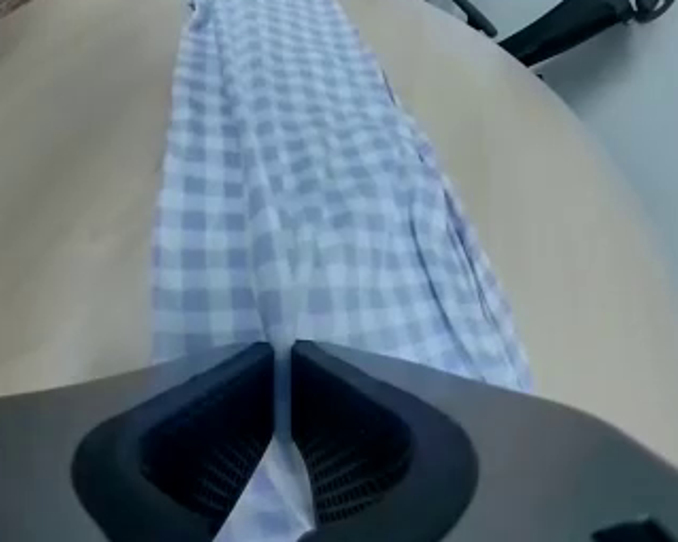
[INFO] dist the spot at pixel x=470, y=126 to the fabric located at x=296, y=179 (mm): 223
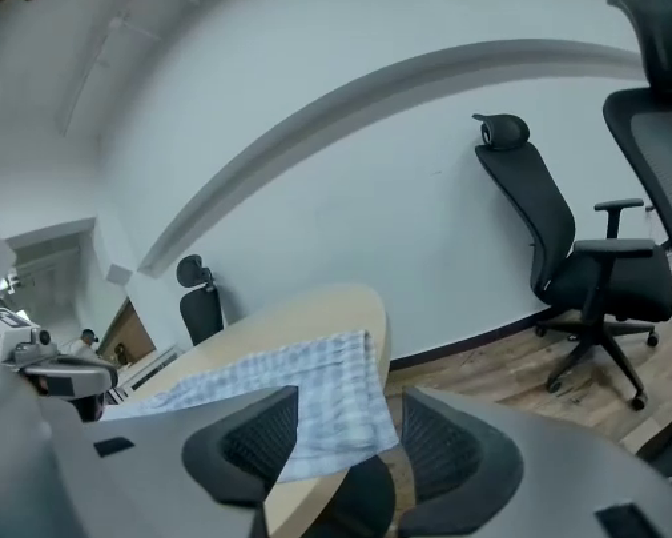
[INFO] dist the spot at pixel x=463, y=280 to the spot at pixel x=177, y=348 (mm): 2027
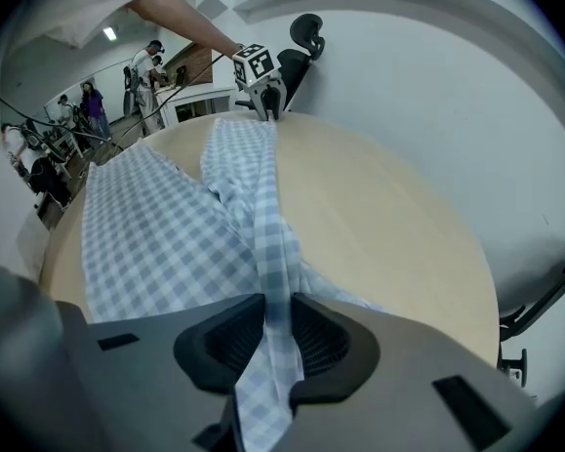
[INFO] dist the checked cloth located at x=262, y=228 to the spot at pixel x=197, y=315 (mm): 99
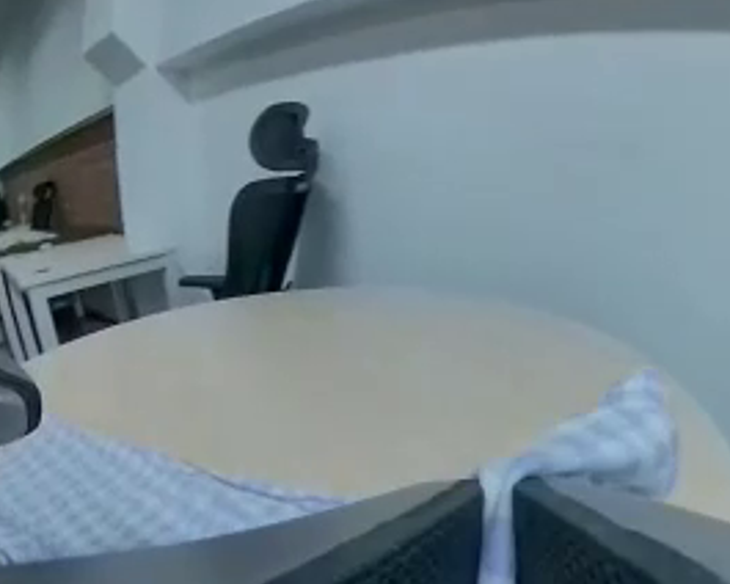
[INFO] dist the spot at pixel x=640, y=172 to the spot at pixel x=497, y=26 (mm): 511
